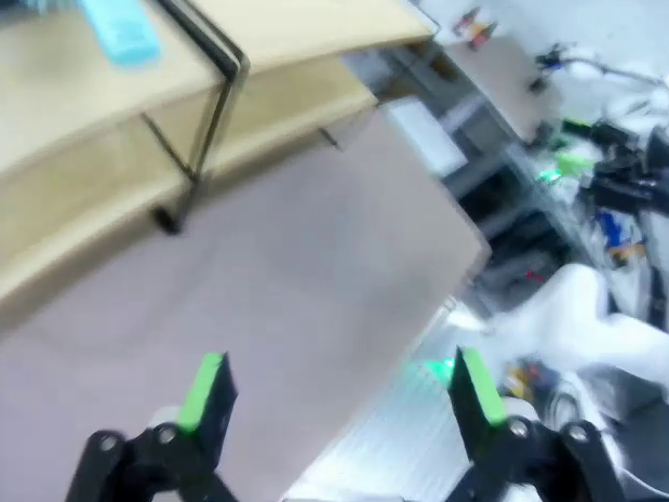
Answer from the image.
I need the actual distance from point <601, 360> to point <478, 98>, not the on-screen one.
Around 143.4 cm.
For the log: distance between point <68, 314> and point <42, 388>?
Around 11.5 cm.
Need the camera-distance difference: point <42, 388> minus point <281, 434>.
Around -14.6 cm.
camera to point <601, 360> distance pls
Around 62.7 cm.
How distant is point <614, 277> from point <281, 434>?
Around 178.9 cm.
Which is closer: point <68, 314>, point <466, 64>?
Point <68, 314>.
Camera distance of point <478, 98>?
Around 169.6 cm.
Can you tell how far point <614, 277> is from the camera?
Around 158.1 cm.
